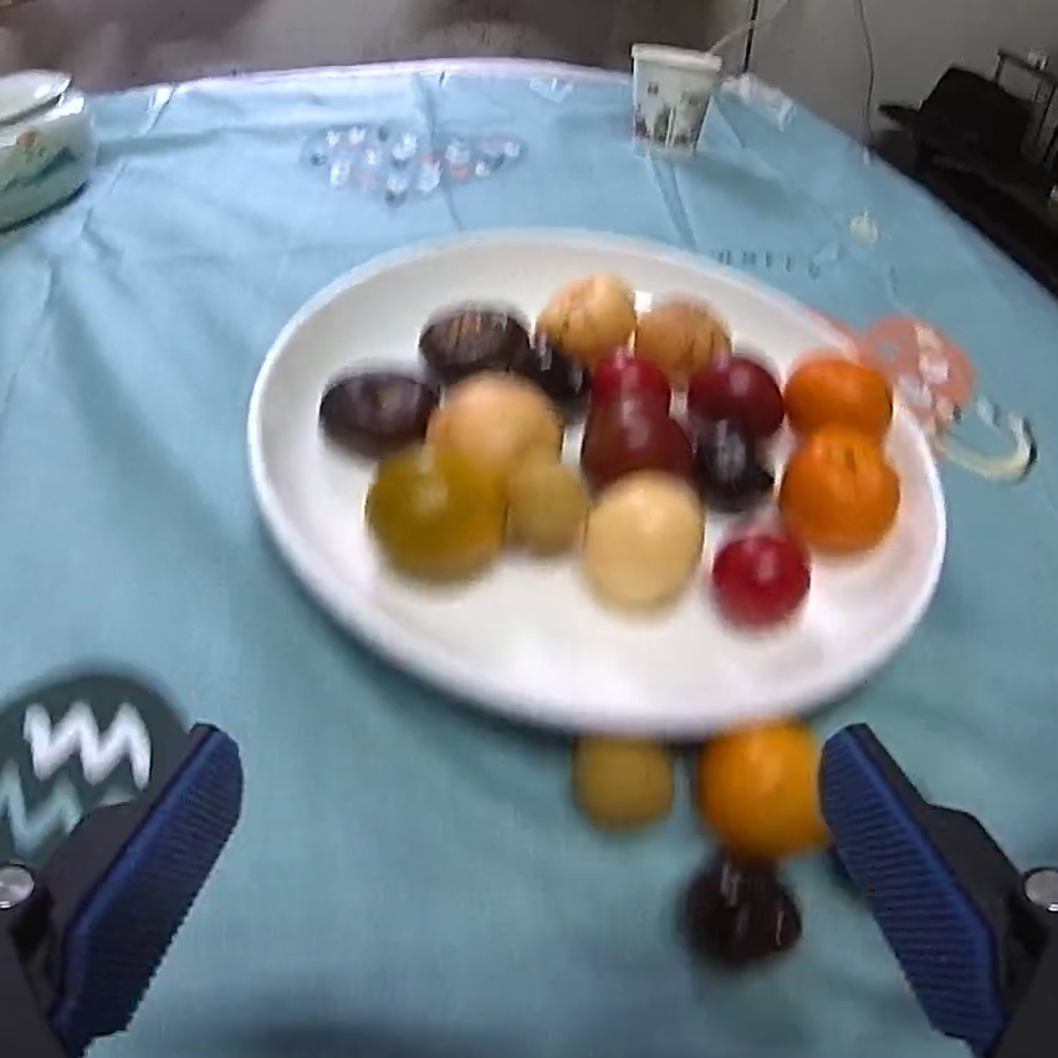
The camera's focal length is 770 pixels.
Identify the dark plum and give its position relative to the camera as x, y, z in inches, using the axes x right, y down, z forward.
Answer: (2.1, 3.8, 6.4)
